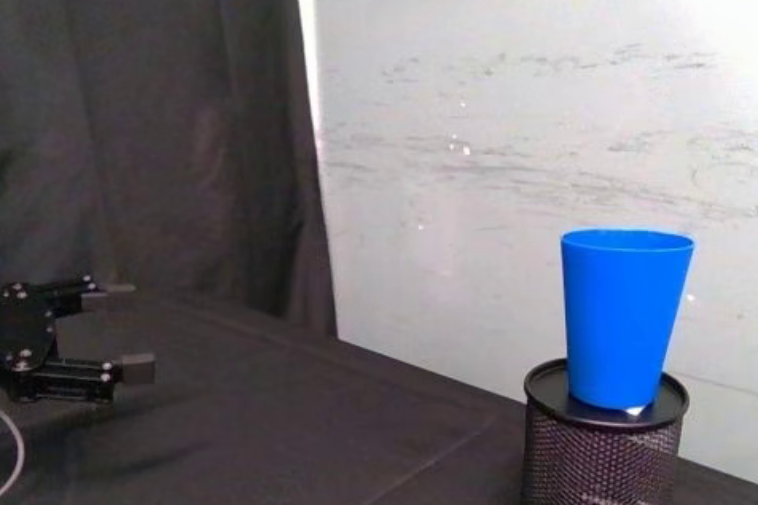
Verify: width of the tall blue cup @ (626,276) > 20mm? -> Yep.
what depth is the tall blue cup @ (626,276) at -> Roughly 28.5cm.
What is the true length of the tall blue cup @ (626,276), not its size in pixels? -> Roughly 9.5cm.
